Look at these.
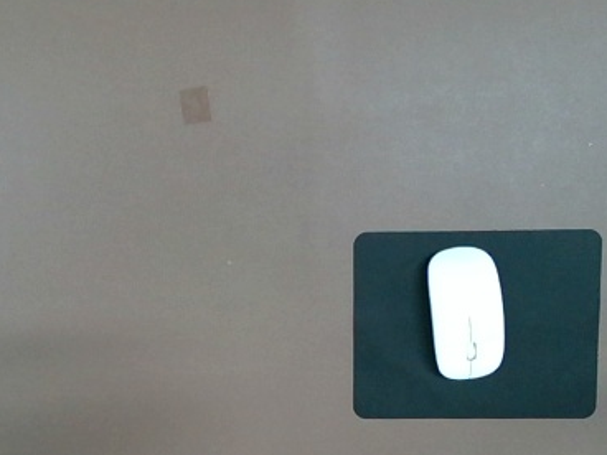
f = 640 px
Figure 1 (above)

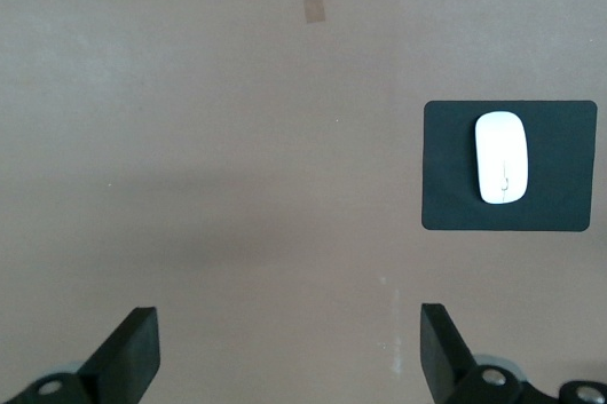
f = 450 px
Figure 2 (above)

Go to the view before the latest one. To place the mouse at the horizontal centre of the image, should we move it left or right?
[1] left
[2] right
1
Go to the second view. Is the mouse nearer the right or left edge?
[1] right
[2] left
1
